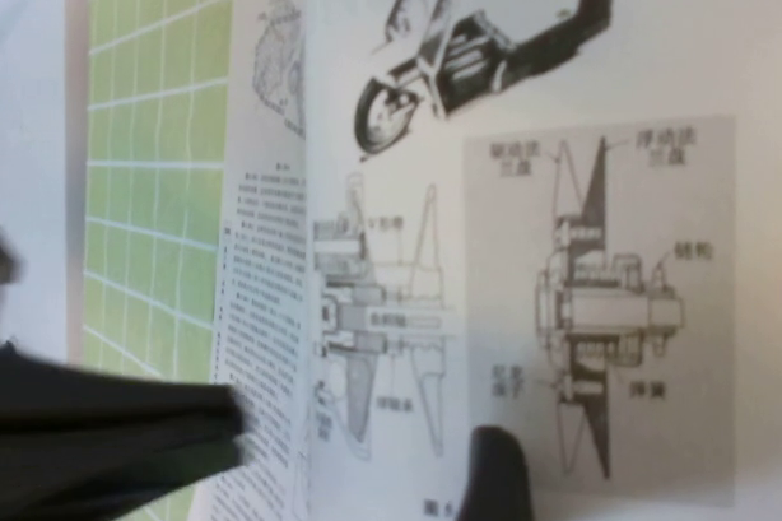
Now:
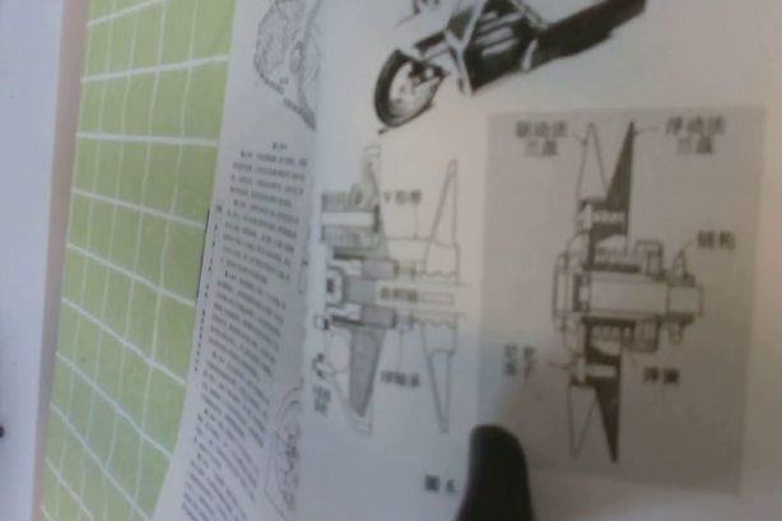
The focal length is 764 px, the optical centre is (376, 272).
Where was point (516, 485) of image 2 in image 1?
on the gripper
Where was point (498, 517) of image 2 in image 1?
on the gripper
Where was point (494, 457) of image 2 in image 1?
on the gripper
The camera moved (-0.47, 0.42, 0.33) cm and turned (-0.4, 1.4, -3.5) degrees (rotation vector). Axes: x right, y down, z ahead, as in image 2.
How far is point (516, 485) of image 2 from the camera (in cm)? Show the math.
Same point in image 1: it moves with the camera, so can't triangulate
Depth ≈ 9.6 cm
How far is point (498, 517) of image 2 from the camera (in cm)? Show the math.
Same point in image 1: it moves with the camera, so can't triangulate
Depth ≈ 8.9 cm
